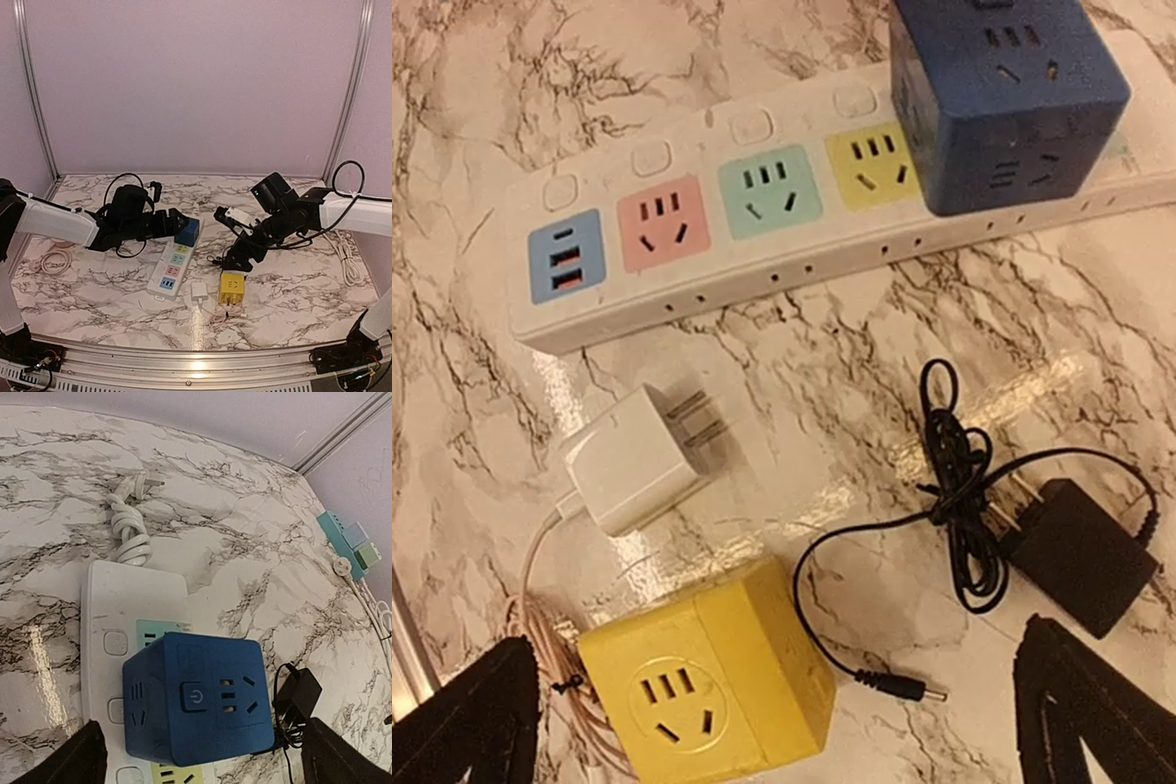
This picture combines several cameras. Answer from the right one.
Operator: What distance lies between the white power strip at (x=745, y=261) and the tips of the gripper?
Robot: 5.5 inches
